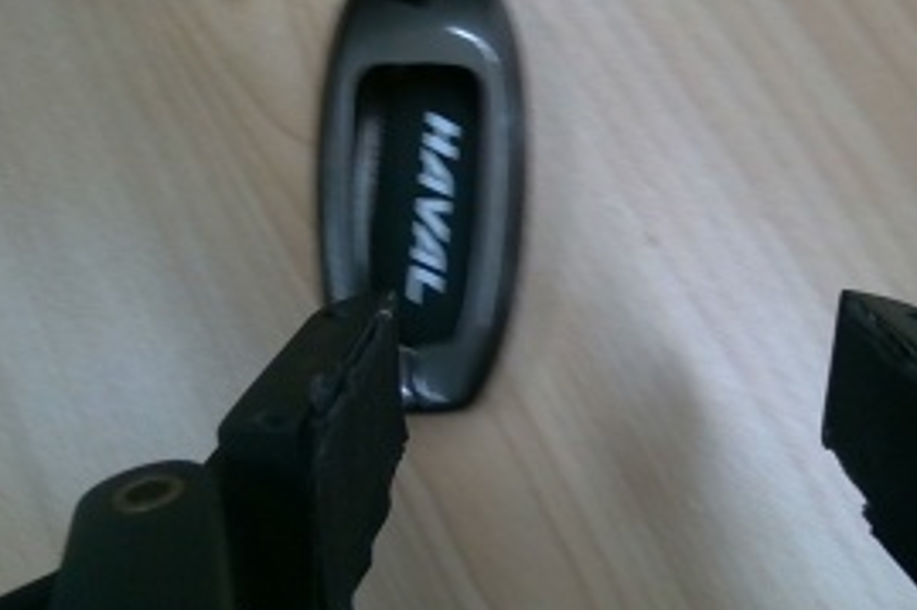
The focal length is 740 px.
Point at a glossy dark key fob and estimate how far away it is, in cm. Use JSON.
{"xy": [417, 178], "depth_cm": 14.5}
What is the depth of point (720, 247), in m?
0.155
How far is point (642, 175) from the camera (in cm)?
15.7
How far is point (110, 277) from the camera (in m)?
0.154
